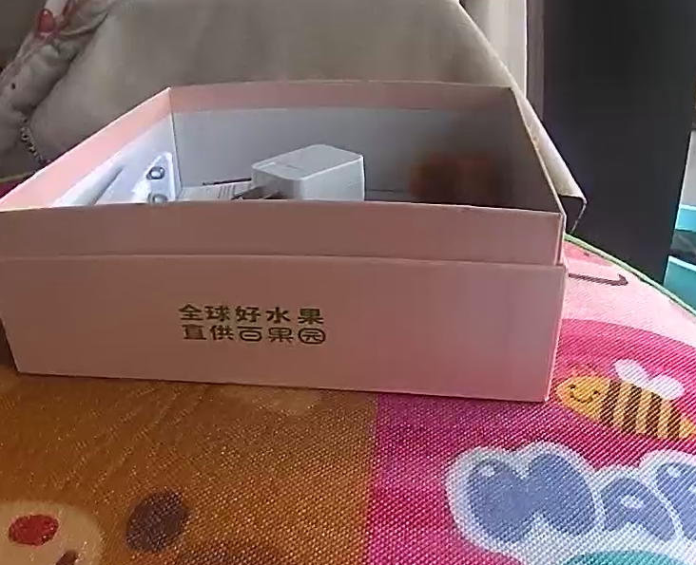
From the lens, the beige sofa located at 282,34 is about 0.468 m away.
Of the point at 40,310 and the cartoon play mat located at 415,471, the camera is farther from the point at 40,310.
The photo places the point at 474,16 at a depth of 0.680 m.
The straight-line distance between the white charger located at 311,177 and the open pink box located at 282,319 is 0.090 m.
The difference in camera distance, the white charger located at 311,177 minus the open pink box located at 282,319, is 0.070 m.
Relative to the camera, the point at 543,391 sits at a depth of 0.227 m.
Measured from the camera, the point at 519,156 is 0.327 m away.
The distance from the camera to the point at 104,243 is 0.224 m.
